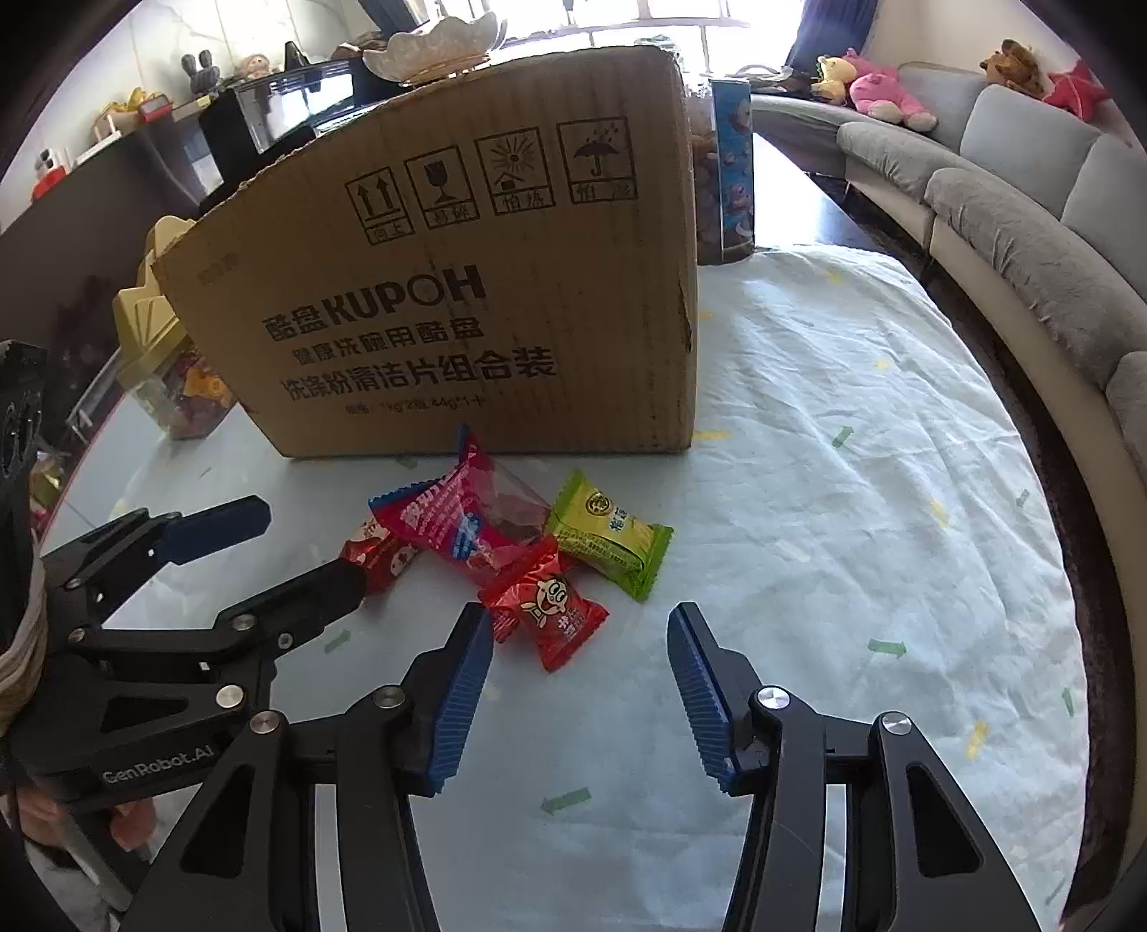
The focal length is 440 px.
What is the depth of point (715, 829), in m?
0.097
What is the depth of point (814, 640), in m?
0.125
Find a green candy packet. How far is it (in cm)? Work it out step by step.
Pixel: (591, 529)
Edge pixels: (555, 501), (659, 567)
Apparent size = √((659 − 555)² + (567 − 501)²) = 123 px
Real size ≈ 4.3 cm
Distance = focal length × real size ÷ apparent size = 440 × 4.3 ÷ 123 = 15.4 cm
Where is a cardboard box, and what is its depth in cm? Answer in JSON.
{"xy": [484, 254], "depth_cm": 11.2}
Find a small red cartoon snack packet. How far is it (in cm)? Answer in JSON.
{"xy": [535, 590], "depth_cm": 12.1}
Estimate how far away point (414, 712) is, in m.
0.074
